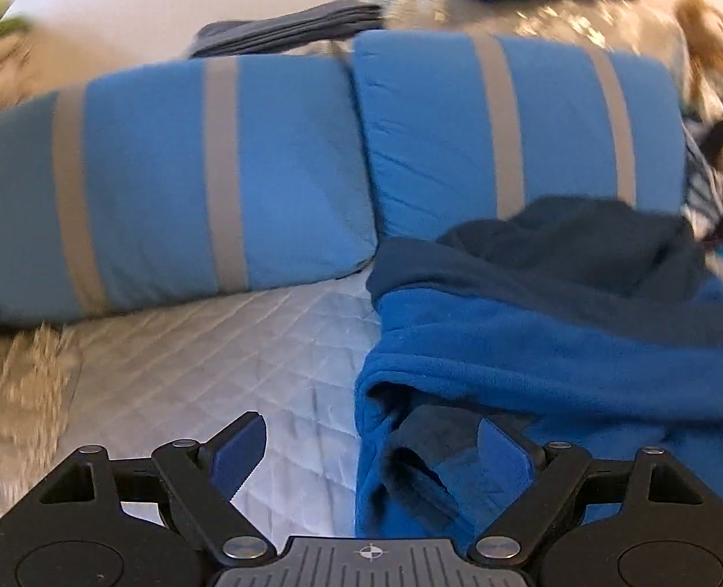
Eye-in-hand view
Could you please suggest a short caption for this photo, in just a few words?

Blue fleece and striped cushions

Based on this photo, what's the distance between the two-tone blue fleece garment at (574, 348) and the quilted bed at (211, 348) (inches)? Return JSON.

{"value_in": 15.1}

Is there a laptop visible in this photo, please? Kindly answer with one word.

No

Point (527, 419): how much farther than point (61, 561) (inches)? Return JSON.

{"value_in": 9.9}

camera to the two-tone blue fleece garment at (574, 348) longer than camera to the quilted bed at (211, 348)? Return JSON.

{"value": false}

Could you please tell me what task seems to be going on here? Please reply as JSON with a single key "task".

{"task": "handling or folding a piece of fabric with a gripper"}

